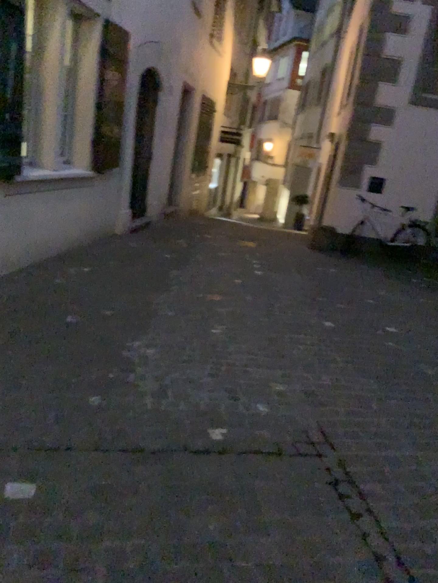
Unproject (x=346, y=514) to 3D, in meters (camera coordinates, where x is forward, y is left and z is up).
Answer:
(2.04, -0.54, -0.96)

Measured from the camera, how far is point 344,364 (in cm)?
361

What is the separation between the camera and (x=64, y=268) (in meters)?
4.86

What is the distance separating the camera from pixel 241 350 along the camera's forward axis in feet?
11.9

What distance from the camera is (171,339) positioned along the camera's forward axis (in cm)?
360

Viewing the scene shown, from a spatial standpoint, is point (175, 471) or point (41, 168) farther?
point (41, 168)

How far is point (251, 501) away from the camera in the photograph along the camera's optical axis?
202 cm

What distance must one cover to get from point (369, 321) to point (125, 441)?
3.09 m

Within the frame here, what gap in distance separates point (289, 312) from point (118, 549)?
3.28 m

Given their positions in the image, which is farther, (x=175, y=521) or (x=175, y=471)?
(x=175, y=471)

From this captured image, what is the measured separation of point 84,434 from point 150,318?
1.74 metres

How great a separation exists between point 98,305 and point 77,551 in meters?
2.59

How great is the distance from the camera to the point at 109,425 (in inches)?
93.5

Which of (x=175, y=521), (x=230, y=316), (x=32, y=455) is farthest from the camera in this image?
(x=230, y=316)

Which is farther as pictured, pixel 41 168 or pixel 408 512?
pixel 41 168

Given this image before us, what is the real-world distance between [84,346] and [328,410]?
1.62 meters

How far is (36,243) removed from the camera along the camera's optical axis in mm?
4832

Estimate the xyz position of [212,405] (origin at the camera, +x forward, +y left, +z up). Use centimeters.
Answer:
(275, 3, -68)

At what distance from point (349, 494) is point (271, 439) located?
479 mm

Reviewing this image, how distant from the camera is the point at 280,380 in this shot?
3.23 metres

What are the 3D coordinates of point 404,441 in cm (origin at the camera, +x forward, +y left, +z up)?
(264, -100, -85)

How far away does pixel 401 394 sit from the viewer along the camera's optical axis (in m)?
3.21

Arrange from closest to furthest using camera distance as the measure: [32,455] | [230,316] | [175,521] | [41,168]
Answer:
[175,521] → [32,455] → [230,316] → [41,168]
